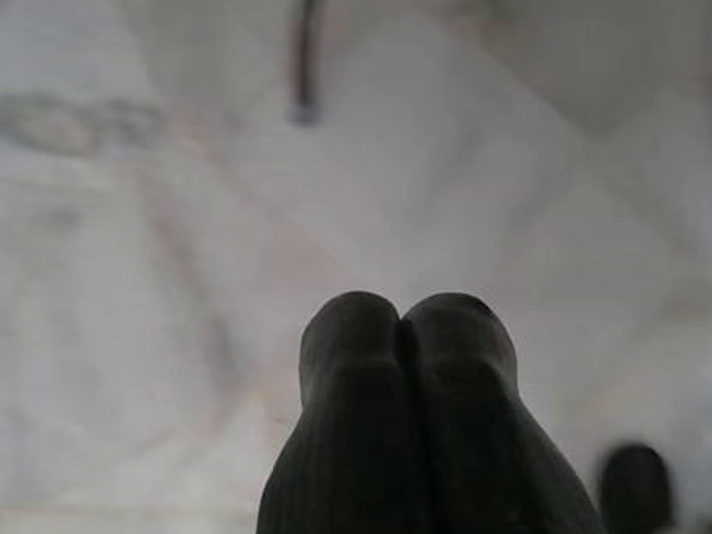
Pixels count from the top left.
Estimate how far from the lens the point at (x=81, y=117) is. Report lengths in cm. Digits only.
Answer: 82.2
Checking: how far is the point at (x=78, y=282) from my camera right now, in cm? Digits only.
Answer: 77.5
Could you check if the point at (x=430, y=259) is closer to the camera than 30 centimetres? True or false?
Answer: false
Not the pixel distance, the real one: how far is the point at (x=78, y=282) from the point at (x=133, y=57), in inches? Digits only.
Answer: 11.4
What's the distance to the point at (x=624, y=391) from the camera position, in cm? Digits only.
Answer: 60.4
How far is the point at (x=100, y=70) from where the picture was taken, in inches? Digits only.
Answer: 32.7
